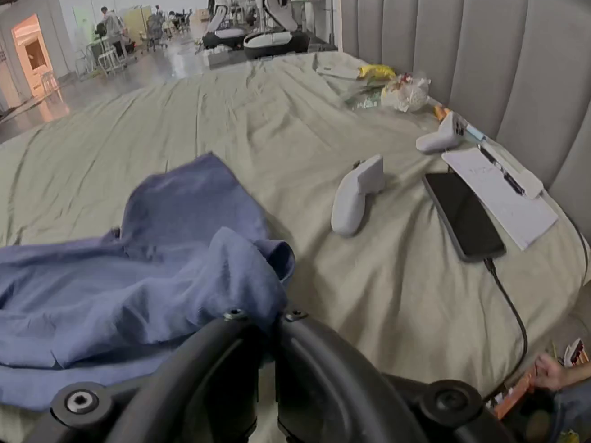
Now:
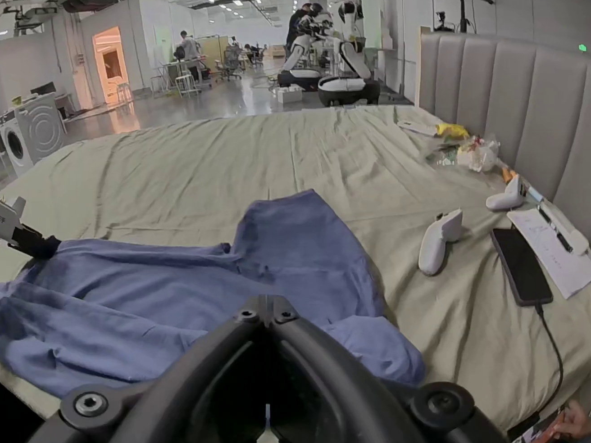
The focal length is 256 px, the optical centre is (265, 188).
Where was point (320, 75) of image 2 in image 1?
[247, 33]
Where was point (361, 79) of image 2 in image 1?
[287, 33]
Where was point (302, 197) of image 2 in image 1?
[199, 162]
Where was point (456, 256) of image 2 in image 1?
[381, 209]
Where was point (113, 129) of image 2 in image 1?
[44, 121]
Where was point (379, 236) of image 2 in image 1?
[285, 196]
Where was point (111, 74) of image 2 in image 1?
[35, 65]
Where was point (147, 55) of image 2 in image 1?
[69, 38]
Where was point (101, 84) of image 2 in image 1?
[26, 77]
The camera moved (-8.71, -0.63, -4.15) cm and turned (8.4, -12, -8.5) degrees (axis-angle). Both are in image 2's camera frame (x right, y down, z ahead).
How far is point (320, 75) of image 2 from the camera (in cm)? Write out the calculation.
Same point in image 1: (247, 33)
Lens distortion: too large to triangulate
Depth ≈ 370.9 cm
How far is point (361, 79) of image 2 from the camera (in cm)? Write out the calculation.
Same point in image 1: (287, 33)
Lens distortion: too large to triangulate
Depth ≈ 259.1 cm
